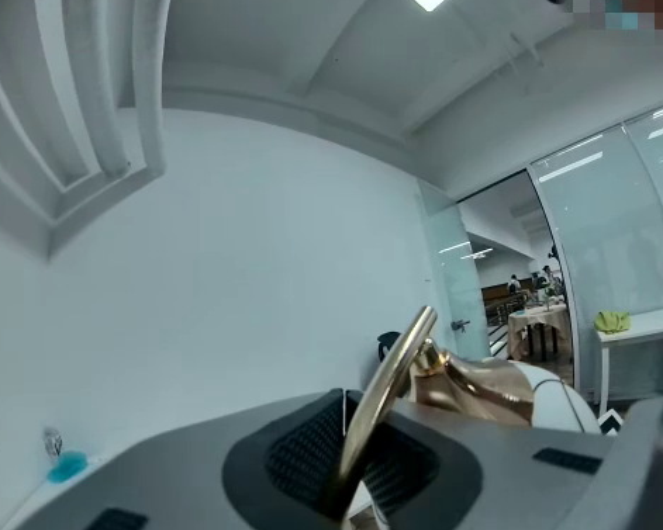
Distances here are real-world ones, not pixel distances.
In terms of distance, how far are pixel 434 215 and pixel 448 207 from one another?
38.5 cm

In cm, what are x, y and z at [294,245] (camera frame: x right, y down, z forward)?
(-19.3, -10.5, 111.5)

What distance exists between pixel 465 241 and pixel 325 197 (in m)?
1.719

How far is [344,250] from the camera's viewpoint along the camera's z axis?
4.183 ft

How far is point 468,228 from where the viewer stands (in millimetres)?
2945

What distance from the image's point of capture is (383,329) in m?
1.265

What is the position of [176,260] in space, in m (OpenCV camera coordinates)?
(-0.659, -0.028, 0.800)

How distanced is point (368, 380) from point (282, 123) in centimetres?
195.3

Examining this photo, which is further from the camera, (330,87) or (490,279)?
(490,279)

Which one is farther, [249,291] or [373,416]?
[249,291]

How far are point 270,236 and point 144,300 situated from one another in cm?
63.8

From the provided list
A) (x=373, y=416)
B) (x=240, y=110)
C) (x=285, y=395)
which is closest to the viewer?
(x=373, y=416)

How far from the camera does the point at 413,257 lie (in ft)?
5.286

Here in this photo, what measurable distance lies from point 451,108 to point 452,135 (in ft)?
1.308

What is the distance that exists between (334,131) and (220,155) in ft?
3.974

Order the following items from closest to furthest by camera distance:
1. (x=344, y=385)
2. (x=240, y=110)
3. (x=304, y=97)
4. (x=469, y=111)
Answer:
(x=344, y=385)
(x=240, y=110)
(x=304, y=97)
(x=469, y=111)

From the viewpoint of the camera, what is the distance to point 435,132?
240.4 centimetres

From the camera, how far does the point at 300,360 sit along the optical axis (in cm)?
95.3

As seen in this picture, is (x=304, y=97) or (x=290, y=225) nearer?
(x=290, y=225)

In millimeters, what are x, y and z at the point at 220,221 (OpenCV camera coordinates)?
(-526, -213, 946)

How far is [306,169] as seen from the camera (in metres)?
1.301

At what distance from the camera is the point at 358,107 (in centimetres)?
210.4

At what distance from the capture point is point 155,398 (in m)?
0.594
